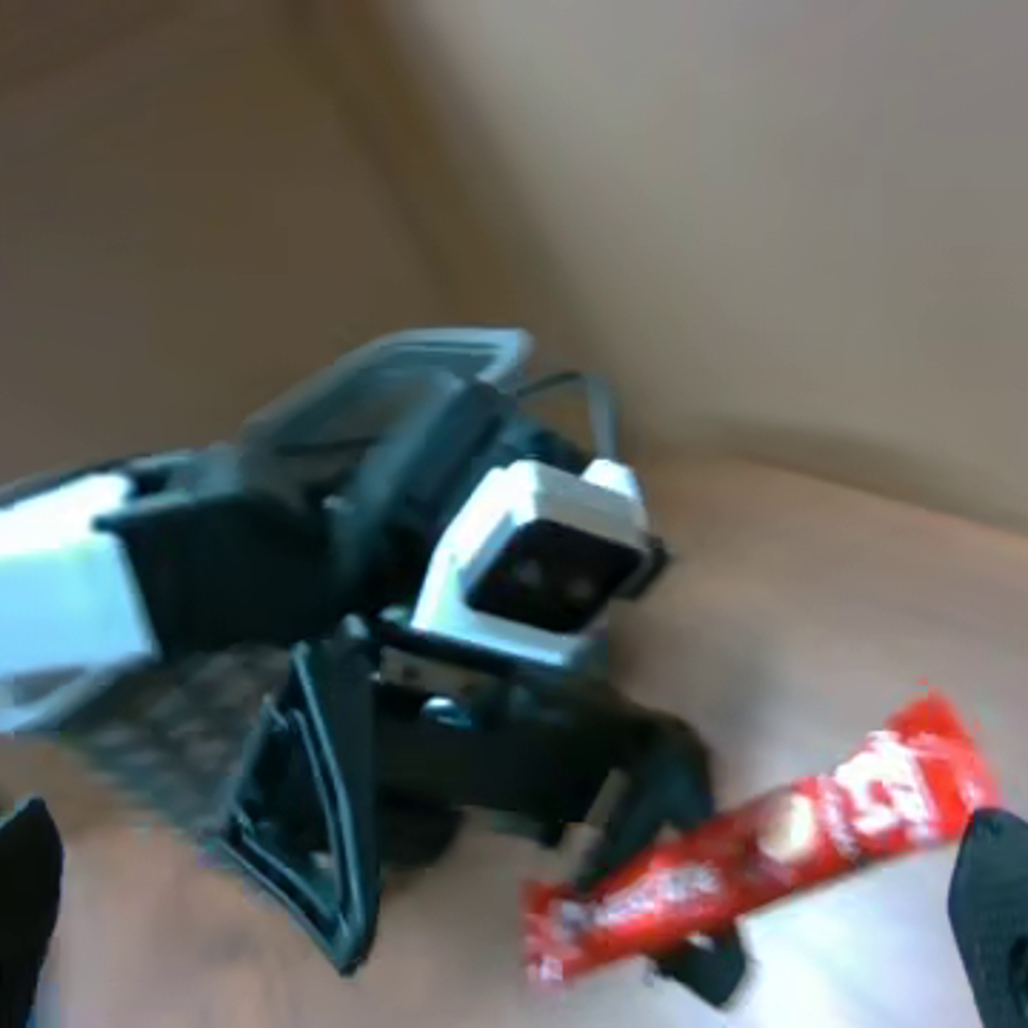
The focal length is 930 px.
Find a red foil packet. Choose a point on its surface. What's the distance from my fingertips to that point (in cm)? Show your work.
Where the fingertips would meet: pixel (505, 852), depth ≈ 9.5 cm
Red foil packet: pixel (823, 826), depth ≈ 20.3 cm
Ahead = object depth - fingertip depth = 20.3 - 9.5 = 10.8 cm
Right of the fingertips ≈ 7.0 cm
Down from the fingertips ≈ 3.4 cm
Straight-line distance = √(ahead² + right² + down²) = √(10.8² + 7.0² + 3.4²) = 13.3 cm
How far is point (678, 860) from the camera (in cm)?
22.8
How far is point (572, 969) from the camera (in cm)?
22.4
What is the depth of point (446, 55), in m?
0.906
